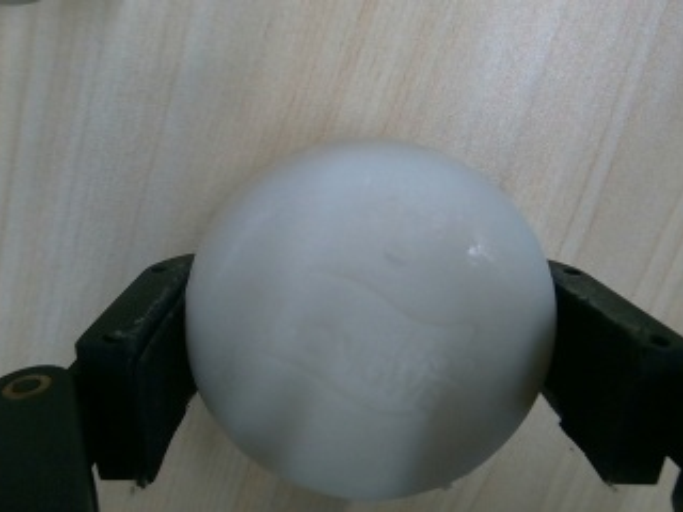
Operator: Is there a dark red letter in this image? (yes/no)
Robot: No.
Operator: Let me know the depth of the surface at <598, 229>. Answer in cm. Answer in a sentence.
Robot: The surface at <598, 229> sits about 12.1cm away.
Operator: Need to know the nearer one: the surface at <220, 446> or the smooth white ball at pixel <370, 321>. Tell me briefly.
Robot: Should be the smooth white ball at pixel <370, 321>.
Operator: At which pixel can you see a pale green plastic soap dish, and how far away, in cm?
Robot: I'd need a view that shows the pale green plastic soap dish, and this one doesn't.
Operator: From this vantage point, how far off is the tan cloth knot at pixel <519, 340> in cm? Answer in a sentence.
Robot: There isn't a tan cloth knot in this view.
